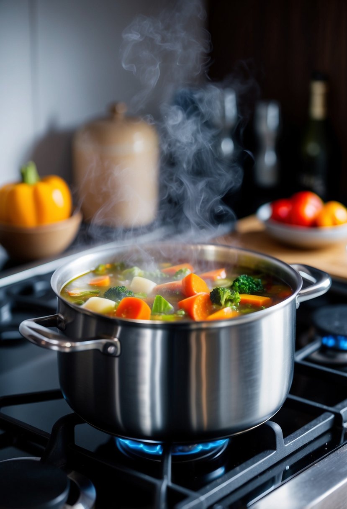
Between the spot at x=5, y=327 and the beige ceramic canister, the lens is nearest to the spot at x=5, y=327.
The distance between the lens and the red tomato at pixel x=304, y=208 is 5.4 ft.
The z-distance from the camera to the canister lid is 5.6 ft.
